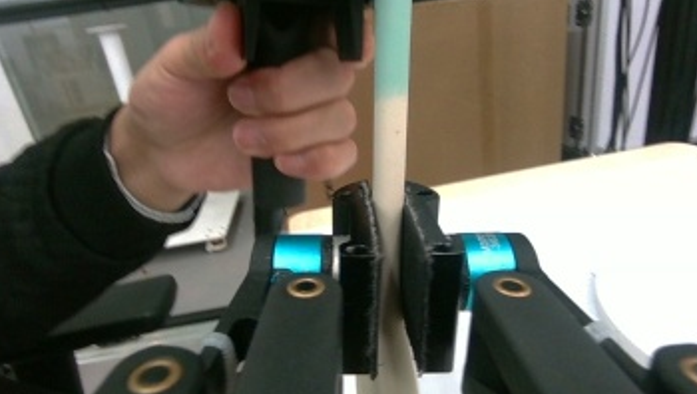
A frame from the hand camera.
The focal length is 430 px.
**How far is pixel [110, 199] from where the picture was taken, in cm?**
22.7cm

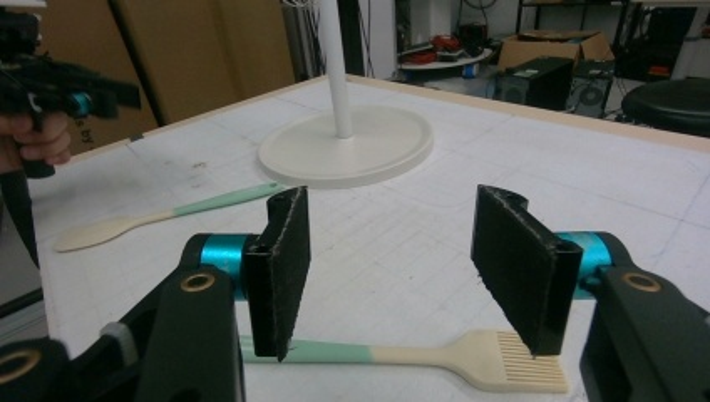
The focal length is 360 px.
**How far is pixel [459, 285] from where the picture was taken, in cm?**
23.7cm

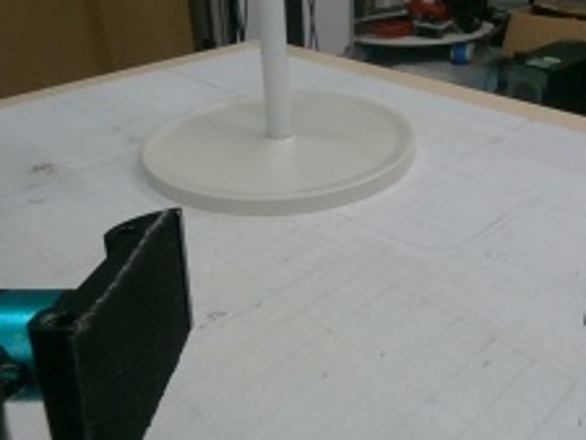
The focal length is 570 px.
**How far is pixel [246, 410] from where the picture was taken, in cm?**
22.7cm

